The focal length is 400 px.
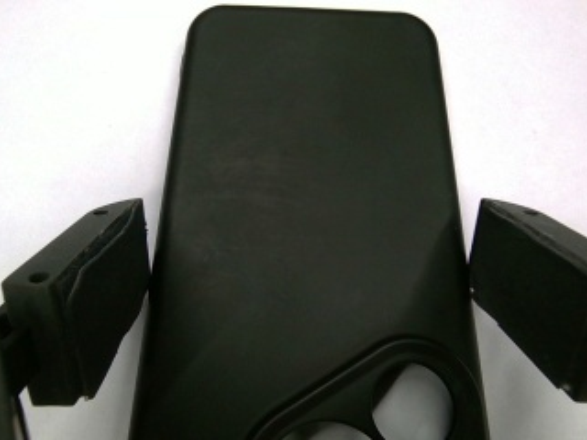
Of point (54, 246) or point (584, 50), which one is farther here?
point (584, 50)

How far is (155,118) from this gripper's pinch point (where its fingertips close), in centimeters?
6.1

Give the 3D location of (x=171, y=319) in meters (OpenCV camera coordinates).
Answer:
(-0.026, 0.021, 0.084)

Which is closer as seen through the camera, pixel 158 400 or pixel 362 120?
pixel 158 400

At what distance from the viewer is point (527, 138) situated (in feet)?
0.412

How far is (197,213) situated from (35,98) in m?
0.075

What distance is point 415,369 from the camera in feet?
0.288

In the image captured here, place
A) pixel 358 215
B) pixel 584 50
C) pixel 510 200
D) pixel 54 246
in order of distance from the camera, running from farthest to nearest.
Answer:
pixel 584 50
pixel 510 200
pixel 358 215
pixel 54 246

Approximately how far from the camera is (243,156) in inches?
3.84

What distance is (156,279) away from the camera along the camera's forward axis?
0.088 meters

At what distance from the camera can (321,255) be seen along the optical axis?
90 millimetres

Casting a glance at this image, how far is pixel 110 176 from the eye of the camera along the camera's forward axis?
0.374ft

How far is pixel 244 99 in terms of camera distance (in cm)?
10.3

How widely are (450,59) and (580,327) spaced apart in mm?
101

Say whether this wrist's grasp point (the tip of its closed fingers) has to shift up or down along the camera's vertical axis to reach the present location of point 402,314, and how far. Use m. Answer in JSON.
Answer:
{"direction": "down", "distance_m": 0.019}

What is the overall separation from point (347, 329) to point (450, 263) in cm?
2.9

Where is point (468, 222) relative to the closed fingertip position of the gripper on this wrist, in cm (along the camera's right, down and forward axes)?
(4.3, -0.1, 0.2)

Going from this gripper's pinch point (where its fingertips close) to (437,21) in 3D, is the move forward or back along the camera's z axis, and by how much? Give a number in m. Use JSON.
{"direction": "forward", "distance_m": 0.029}

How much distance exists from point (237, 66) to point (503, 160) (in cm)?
8.4

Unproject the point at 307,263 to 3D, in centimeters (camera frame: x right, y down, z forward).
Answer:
(0.3, 1.0, 9.0)

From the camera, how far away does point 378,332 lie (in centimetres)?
8.6

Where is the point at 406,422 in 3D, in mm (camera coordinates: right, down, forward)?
(24, 44, 86)

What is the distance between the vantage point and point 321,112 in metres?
0.103

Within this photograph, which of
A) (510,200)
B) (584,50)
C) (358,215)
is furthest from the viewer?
(584,50)

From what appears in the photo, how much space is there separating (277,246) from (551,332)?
5.5 centimetres

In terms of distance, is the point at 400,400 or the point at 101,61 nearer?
the point at 400,400
